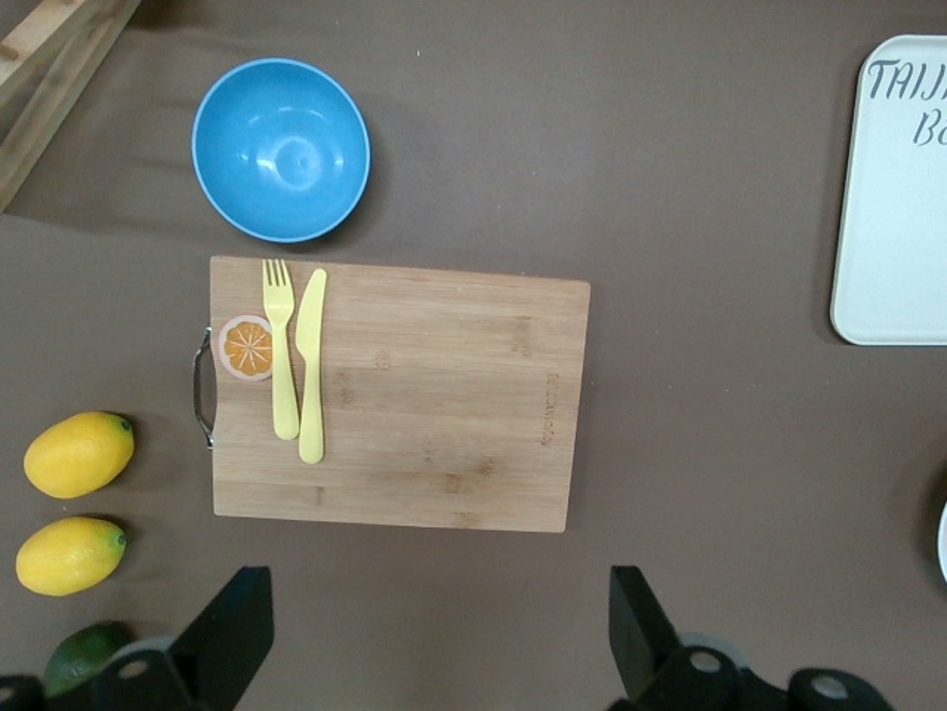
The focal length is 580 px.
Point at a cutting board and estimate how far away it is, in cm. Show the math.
Pixel: (452, 369)
Edges: (216, 385), (577, 406)
Size in the image = √((577 - 216)² + (406 - 385)²) = 362 px
Actual size ≈ 32.2 cm
Distance from the camera = focal length × actual size / size in the image = 580 × 32.2 / 362 = 51.6 cm
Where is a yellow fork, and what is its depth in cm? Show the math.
Pixel: (277, 285)
Edges: (277, 259), (284, 438)
Size in the image = √((284 - 277)² + (438 - 259)²) = 179 px
Actual size ≈ 15.7 cm
Distance from the camera = focal length × actual size / size in the image = 580 × 15.7 / 179 = 50.9 cm
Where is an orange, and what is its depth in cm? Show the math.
Pixel: (244, 347)
Edges: (244, 314), (244, 379)
Size in the image = 379 - 314 = 65 px
Actual size ≈ 5.7 cm
Distance from the camera = focal length × actual size / size in the image = 580 × 5.7 / 65 = 50.9 cm
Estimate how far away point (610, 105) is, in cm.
49.2
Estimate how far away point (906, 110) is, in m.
0.502
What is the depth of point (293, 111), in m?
0.463
